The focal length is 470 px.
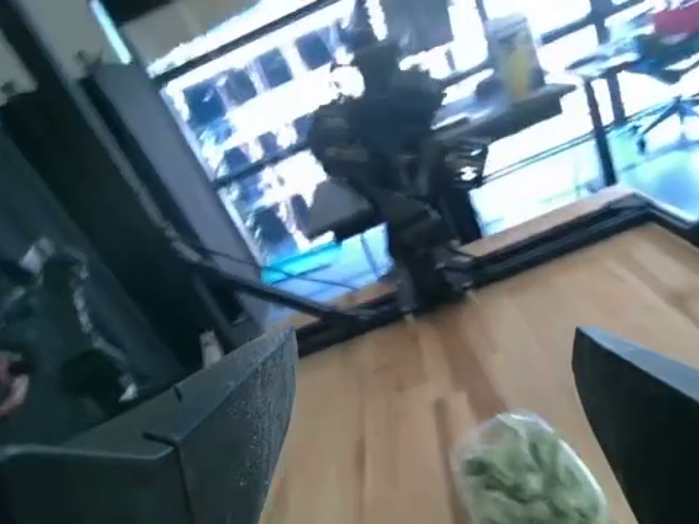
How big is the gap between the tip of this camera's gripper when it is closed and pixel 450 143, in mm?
435

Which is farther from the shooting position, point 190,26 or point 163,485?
point 190,26

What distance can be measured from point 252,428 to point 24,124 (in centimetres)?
248.3

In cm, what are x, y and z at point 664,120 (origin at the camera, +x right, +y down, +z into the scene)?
(221.7, -100.3, 310.3)

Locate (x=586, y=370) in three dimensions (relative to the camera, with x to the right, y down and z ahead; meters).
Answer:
(0.050, 0.023, 0.096)

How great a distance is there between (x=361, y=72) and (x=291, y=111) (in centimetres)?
322.2

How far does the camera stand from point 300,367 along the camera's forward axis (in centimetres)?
78.3

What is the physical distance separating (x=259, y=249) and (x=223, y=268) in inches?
119.89

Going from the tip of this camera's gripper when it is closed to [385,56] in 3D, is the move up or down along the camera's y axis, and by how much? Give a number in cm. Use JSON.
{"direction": "up", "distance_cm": 24.5}

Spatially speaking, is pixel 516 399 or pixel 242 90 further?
pixel 242 90

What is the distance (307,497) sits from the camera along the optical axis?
0.525m

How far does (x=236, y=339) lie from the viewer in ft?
2.653

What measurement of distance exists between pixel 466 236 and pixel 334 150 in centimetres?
55.6

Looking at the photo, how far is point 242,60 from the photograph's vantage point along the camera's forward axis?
135.81 inches

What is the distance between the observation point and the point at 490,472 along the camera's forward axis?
38.2 cm

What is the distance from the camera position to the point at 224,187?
374.9 centimetres

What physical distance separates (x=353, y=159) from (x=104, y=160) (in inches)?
16.83

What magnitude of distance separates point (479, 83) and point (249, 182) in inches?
102.82

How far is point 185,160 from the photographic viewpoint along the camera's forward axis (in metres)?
3.162

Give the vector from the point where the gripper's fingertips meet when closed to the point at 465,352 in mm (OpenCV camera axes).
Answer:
(134, 103, 513)

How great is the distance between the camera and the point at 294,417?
66.8 cm

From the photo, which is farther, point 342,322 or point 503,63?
point 503,63

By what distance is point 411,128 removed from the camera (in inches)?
19.82

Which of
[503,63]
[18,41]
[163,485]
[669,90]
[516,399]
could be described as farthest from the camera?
[669,90]

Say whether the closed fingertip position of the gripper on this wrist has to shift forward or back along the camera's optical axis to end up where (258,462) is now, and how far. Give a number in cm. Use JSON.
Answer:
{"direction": "back", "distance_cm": 2.1}

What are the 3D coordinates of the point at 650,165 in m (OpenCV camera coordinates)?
(1.984, -0.642, 2.925)

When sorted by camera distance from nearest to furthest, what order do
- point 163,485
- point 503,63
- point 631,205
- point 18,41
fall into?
point 163,485, point 18,41, point 631,205, point 503,63
